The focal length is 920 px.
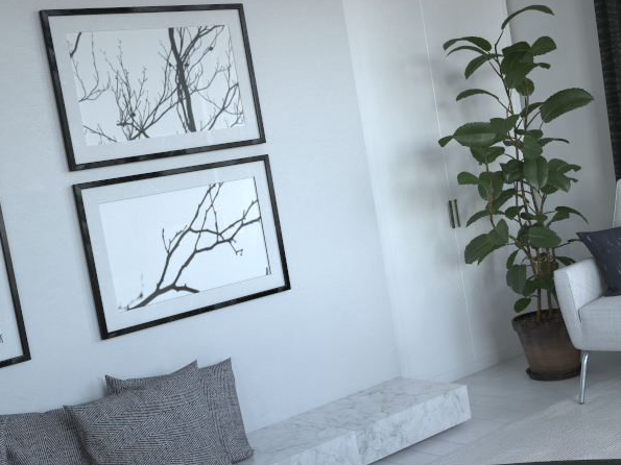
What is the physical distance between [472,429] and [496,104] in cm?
171

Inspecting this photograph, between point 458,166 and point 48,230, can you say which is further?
point 458,166

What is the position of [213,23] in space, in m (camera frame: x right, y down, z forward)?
(-0.35, -0.76, 3.37)

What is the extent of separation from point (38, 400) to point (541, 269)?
237 centimetres

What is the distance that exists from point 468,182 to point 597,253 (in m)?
0.59

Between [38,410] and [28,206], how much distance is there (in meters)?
0.65

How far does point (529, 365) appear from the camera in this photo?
13.4 feet

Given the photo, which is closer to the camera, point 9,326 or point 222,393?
point 9,326

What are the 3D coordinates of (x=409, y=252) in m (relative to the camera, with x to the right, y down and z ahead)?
(0.44, 0.09, 4.10)

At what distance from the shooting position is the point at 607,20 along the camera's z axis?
405cm

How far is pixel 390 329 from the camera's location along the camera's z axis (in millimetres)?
3870

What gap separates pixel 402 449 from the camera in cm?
341

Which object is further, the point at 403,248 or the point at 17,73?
the point at 403,248

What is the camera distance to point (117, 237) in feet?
10.2

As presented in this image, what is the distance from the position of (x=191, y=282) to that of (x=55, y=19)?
99 centimetres

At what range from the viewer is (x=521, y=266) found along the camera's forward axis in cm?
392

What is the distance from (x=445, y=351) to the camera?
4.21 meters

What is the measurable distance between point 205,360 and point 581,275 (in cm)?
150

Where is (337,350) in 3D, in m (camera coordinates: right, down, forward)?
(0.11, 0.47, 3.69)

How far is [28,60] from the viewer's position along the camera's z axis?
2959 millimetres

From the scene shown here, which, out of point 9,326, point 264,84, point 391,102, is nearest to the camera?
point 9,326

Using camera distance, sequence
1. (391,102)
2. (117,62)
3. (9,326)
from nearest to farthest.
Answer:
(9,326), (117,62), (391,102)

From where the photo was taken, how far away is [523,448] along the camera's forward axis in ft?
10.5
